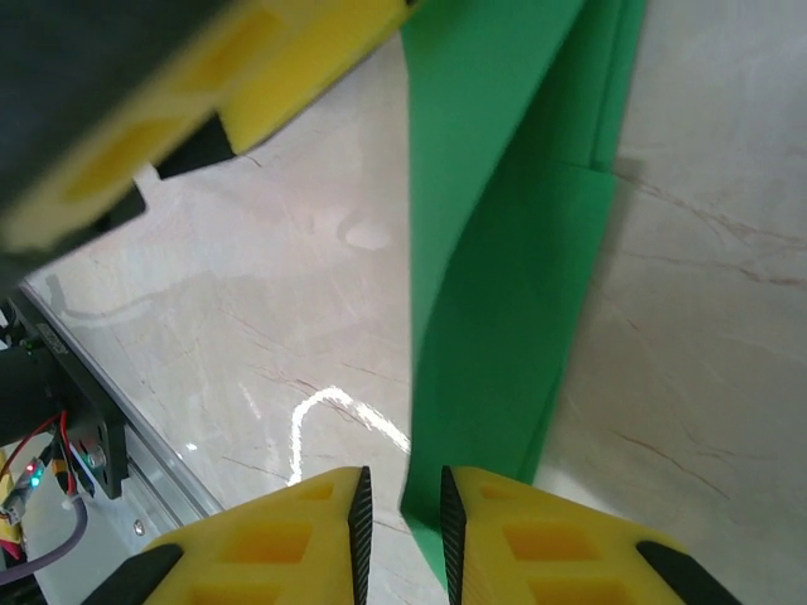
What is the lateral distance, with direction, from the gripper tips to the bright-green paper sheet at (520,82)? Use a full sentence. Laterally, the bright-green paper sheet at (520,82) lies away from the gripper tips by 2 centimeters to the right.
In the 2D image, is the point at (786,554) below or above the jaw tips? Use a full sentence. In the 2D image, the point at (786,554) is below the jaw tips.
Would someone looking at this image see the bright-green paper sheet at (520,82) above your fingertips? Yes.
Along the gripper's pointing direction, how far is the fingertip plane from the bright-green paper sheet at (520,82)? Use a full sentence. The gripper's remaining advance to be level with the bright-green paper sheet at (520,82) is 3 centimeters.
